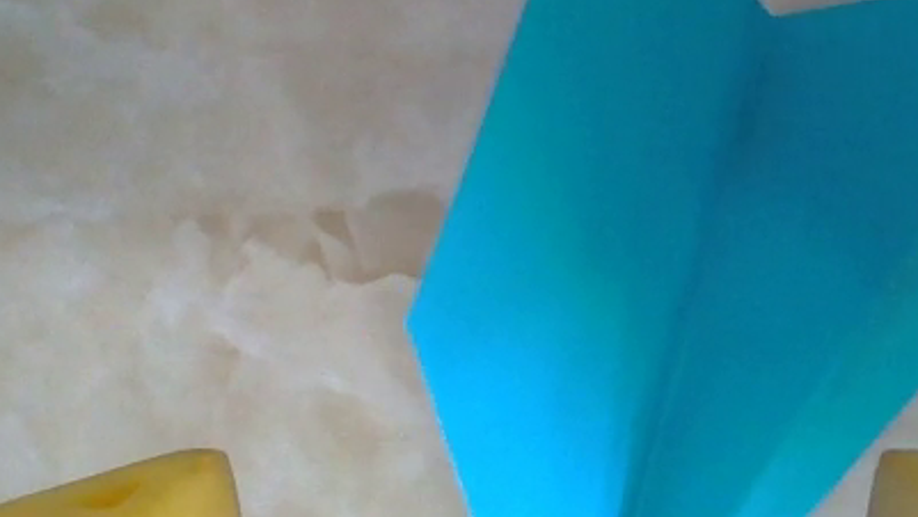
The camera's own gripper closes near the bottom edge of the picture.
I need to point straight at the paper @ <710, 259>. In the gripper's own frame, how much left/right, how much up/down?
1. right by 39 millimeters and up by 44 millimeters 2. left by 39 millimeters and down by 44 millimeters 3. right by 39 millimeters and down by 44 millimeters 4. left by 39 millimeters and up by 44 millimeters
3. right by 39 millimeters and down by 44 millimeters
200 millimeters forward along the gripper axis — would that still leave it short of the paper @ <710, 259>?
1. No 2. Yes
1. No
